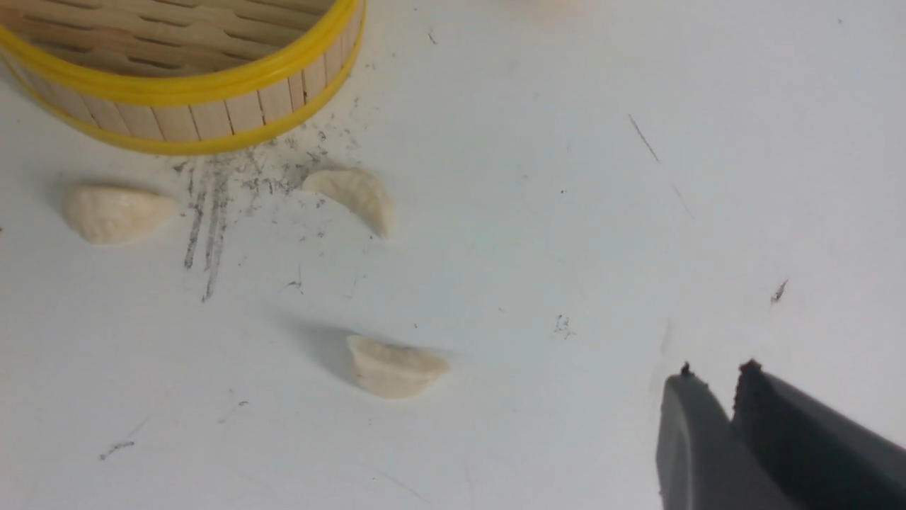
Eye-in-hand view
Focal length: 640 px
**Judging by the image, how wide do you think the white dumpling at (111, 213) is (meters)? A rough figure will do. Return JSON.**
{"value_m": 0.03}

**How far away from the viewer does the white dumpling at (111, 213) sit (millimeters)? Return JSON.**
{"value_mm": 349}

